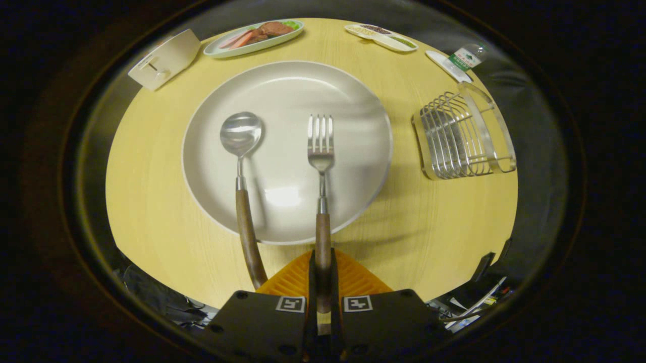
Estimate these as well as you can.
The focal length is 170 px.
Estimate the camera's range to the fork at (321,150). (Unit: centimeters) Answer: 15.7 centimetres.
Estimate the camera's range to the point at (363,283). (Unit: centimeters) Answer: 8.5 centimetres.
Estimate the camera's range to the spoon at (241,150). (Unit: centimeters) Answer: 14.7 centimetres.
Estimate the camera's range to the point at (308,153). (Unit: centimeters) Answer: 15.7 centimetres.
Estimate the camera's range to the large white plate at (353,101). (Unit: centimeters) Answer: 16.3 centimetres.
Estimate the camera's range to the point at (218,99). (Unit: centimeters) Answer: 13.8 centimetres.
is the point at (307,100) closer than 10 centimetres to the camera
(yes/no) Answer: No.
